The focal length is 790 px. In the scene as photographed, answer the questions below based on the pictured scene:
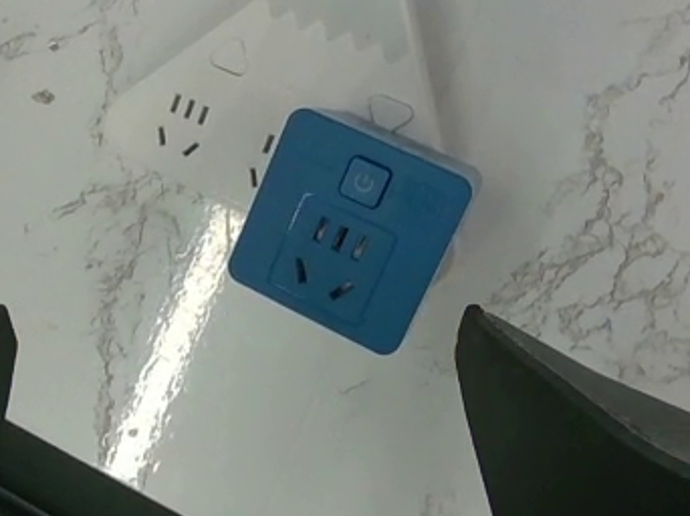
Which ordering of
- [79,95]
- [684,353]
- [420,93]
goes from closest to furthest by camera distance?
1. [420,93]
2. [684,353]
3. [79,95]

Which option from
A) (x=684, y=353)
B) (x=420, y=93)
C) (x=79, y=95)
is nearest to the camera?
(x=420, y=93)

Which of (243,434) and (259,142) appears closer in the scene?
(259,142)

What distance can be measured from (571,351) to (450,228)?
11.2 centimetres

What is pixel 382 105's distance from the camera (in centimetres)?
28.9

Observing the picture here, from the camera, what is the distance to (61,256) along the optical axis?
0.340 meters

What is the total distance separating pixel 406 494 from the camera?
0.319m

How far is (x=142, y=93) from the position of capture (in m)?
0.306

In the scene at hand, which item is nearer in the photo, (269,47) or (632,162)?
(269,47)

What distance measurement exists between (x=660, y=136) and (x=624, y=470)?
25.7 centimetres

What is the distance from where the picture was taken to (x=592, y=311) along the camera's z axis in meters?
0.318

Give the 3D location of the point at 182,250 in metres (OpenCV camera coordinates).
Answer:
(-0.070, -0.003, 0.335)

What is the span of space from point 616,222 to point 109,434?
0.224 m

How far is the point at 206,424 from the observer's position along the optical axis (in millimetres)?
329

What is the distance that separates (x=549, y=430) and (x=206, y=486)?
0.242 m

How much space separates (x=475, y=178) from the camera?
0.847ft

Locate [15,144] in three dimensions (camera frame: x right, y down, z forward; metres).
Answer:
(-0.152, -0.052, 0.347)

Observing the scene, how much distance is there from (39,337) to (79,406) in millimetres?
36

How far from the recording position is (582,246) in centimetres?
32.0

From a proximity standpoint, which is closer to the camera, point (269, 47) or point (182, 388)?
point (269, 47)

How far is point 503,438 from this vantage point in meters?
0.130

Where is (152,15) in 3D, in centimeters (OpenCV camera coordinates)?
(-8.7, -11.0, 34.5)

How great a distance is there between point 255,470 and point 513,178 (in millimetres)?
158
